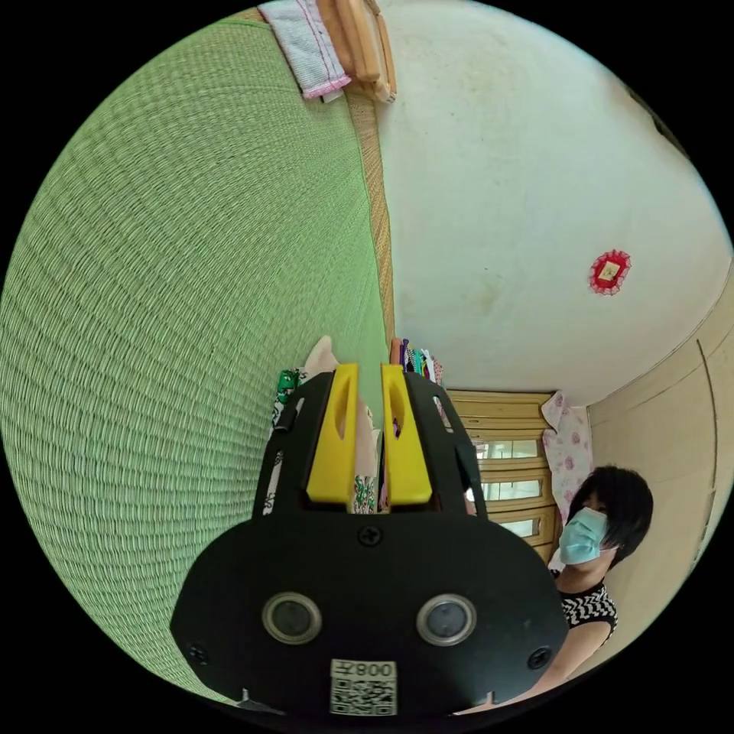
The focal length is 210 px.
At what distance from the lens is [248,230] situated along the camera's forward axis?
0.465ft

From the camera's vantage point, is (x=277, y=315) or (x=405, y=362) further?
(x=405, y=362)

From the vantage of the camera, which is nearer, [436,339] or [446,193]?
[446,193]

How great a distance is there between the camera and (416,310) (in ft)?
4.588

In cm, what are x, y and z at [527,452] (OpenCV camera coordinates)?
(182.7, 93.4, 200.8)

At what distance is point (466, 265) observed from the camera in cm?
100.4

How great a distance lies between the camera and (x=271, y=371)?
8.03 inches

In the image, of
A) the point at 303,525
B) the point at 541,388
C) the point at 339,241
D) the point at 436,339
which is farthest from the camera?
the point at 541,388

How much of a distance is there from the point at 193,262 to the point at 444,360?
201.4cm

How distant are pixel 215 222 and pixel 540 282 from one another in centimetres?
145.4

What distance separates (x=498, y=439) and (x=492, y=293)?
1.750 m

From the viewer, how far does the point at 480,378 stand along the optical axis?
85.98 inches

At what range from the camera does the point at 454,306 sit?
130.3 centimetres

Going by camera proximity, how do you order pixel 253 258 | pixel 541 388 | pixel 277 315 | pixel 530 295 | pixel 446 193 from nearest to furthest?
pixel 253 258 → pixel 277 315 → pixel 446 193 → pixel 530 295 → pixel 541 388

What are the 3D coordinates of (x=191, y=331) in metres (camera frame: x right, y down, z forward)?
(-0.113, -0.025, 0.108)

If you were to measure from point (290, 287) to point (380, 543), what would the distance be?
9.62 inches

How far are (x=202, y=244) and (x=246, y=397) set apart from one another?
4.94 inches

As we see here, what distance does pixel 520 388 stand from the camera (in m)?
2.231

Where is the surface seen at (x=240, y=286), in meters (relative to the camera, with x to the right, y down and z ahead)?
(-0.104, -0.068, 0.147)

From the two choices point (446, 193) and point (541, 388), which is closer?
point (446, 193)

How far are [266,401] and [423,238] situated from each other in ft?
3.423

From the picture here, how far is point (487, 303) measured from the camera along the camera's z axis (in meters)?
1.222

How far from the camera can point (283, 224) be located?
18.7cm
